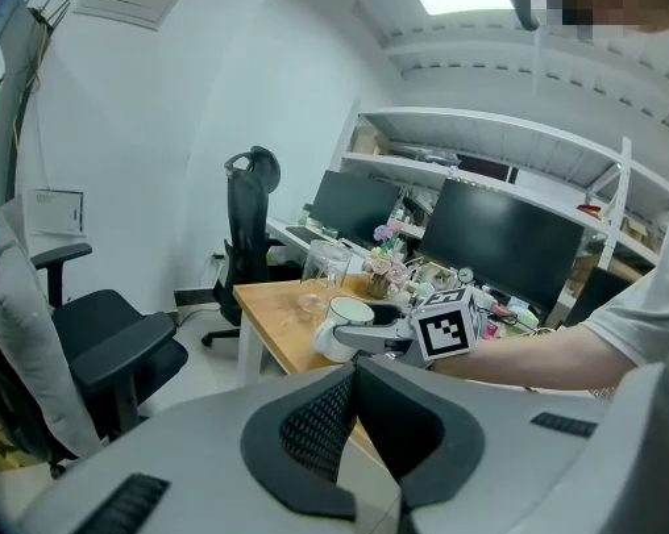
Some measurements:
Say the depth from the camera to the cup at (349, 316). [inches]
11.7 in.
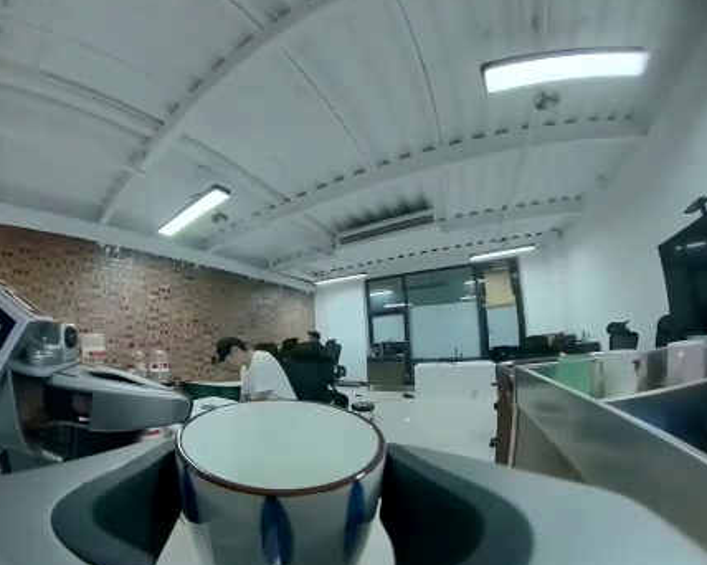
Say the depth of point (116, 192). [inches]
66.3 in.
